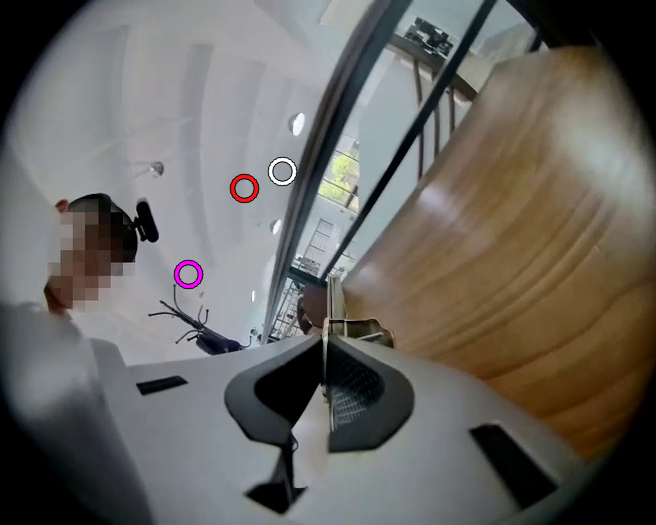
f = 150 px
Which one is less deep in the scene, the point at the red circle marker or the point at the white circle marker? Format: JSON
{"value": "point at the red circle marker"}

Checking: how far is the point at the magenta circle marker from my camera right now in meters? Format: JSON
{"value_m": 3.48}

